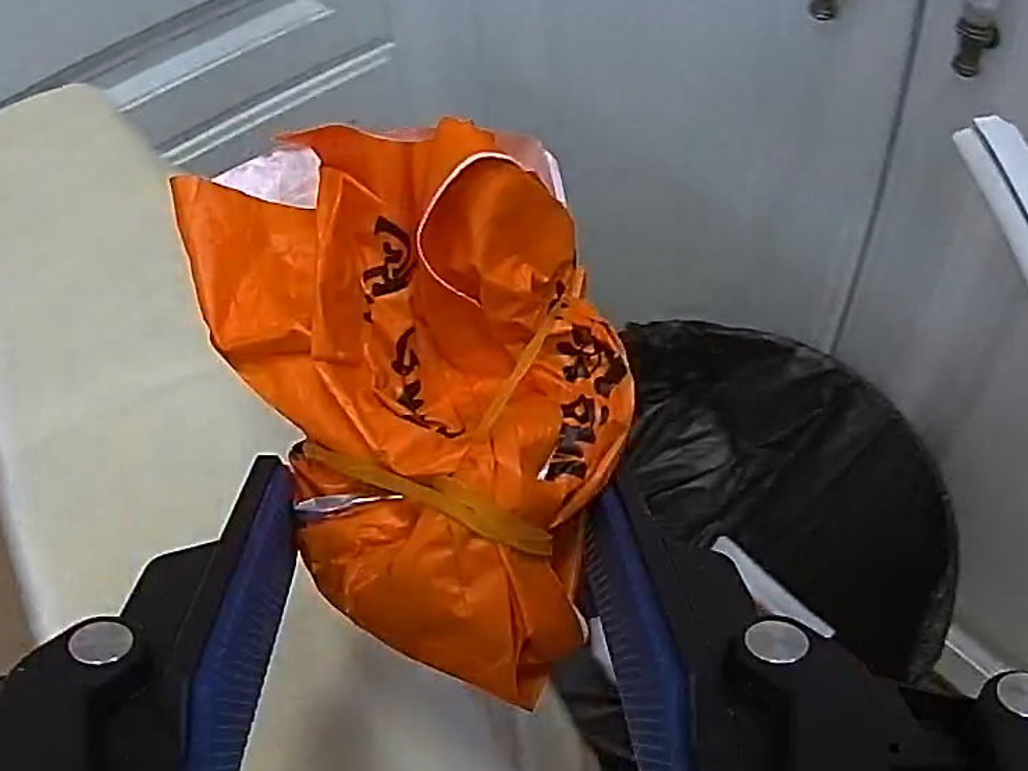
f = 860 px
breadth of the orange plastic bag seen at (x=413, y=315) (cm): 4.7
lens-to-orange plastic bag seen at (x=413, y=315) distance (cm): 11.4
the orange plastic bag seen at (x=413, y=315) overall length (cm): 8.1
